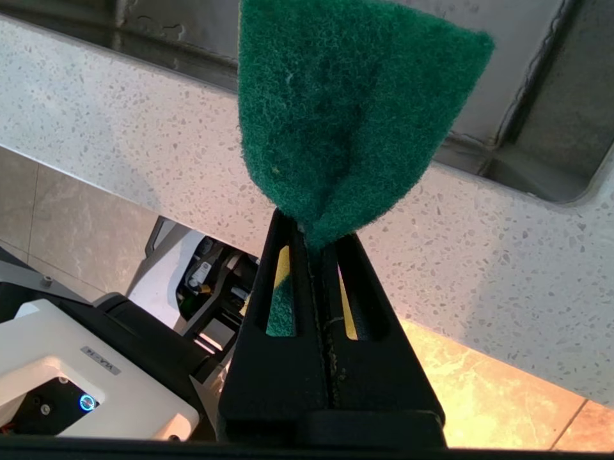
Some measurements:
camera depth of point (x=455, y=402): 127.6 cm.
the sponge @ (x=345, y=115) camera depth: 10.0 cm.
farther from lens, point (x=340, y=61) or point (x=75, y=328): Point (x=75, y=328).
